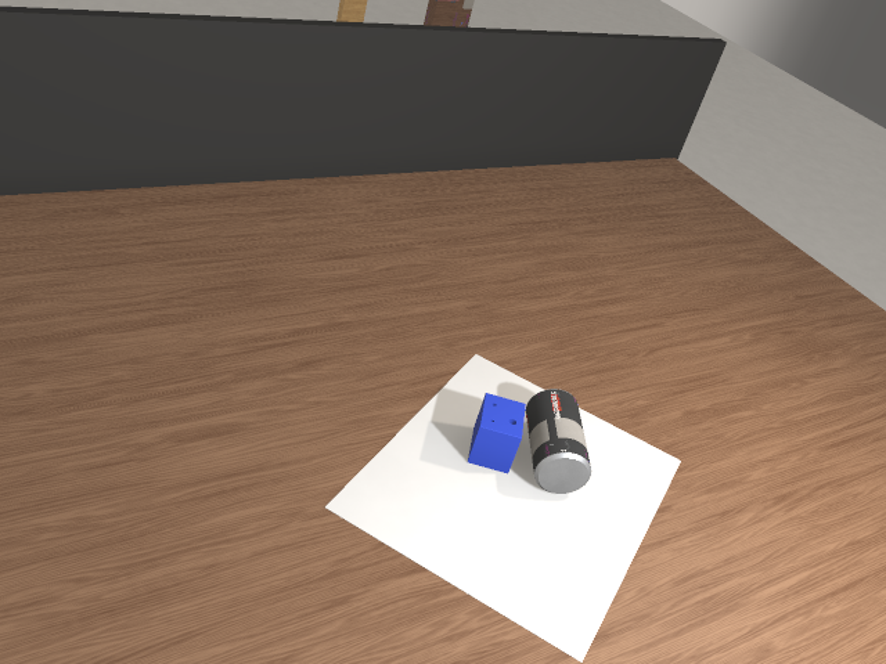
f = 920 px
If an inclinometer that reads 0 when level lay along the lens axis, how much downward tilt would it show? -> Around 35°.
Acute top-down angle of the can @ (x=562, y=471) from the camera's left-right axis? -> Around 89°.
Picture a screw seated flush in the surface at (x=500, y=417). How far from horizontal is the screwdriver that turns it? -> Around 90°.
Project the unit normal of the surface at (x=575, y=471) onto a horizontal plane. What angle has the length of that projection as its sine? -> Around 90°.
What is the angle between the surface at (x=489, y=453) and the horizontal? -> Around 90°.
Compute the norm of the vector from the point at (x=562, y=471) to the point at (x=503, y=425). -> Around 8.6 cm.
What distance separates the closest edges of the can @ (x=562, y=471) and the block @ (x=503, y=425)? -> Around 1.1 cm.
